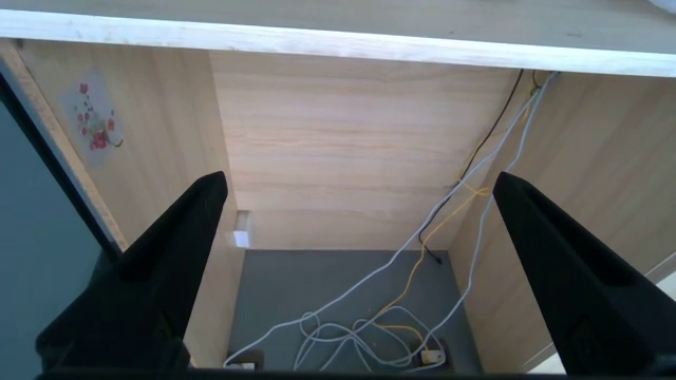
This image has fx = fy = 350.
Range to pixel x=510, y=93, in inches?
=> about 34.7 in
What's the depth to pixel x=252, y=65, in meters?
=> about 0.784 m
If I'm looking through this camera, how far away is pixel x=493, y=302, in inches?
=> about 41.1 in
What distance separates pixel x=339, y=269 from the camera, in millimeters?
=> about 1264 mm
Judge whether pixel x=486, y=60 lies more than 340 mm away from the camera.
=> no
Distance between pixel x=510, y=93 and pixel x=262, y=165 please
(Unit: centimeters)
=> about 67.7 cm
